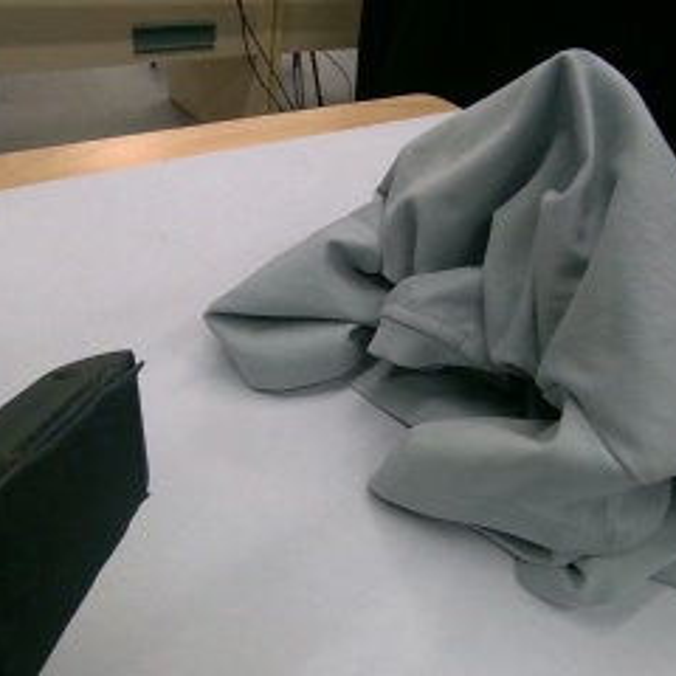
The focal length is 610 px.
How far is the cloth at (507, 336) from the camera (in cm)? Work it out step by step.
Actual size ≈ 22.1 cm
Edges: (392, 164), (672, 584)
Size in pixels = √((672 − 392)² + (584 − 164)²) = 505 px
Distance = focal length × actual size ÷ size in pixels = 610 × 22.1 ÷ 505 = 26.7 cm
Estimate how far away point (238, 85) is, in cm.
175.6
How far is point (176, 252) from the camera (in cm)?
37.1
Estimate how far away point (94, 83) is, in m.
2.074
